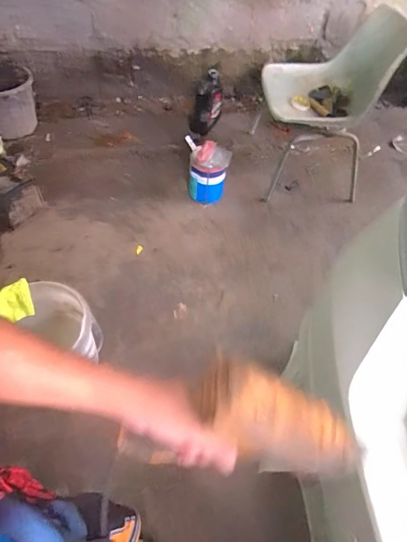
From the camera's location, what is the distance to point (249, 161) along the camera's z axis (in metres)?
1.934

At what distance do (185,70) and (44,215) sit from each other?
3.592 ft

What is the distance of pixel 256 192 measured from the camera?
182.7 centimetres

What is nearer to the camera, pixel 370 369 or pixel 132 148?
pixel 370 369

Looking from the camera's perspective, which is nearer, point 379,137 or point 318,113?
point 318,113

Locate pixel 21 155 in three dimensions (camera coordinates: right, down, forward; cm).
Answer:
(-87.2, -55.5, 191.0)

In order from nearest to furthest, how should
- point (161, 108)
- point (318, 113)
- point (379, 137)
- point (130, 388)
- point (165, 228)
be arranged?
point (130, 388)
point (318, 113)
point (165, 228)
point (379, 137)
point (161, 108)

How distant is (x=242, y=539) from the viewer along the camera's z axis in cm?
114.1

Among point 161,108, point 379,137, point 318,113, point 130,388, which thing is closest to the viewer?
point 130,388

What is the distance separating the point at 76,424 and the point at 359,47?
170.0 centimetres

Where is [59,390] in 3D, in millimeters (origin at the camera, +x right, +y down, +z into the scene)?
(-138, 114, 397)

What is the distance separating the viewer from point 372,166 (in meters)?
1.965

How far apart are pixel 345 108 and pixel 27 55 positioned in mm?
1641

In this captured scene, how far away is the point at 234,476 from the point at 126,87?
1.977 metres

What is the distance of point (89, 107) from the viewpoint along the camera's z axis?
2253mm

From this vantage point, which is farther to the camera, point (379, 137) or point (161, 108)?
point (161, 108)

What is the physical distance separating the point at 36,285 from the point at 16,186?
21.71 inches

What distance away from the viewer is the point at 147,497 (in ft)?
3.948

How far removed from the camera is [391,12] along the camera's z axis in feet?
4.581

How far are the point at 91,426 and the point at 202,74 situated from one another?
1.790 meters

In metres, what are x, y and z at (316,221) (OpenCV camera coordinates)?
(0.504, -0.222, 1.769)

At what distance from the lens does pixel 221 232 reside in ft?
5.586

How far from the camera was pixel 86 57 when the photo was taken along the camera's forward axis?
208.9 cm
